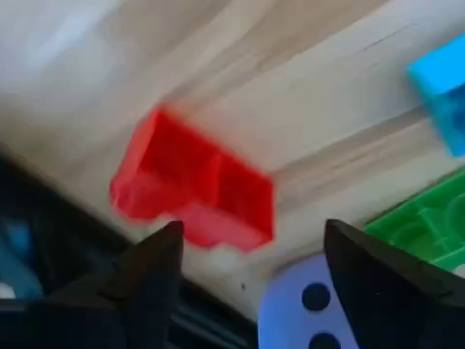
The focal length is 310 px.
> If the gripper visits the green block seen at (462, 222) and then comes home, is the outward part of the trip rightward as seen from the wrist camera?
yes
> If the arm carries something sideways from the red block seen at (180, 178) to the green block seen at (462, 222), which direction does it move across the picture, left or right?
right
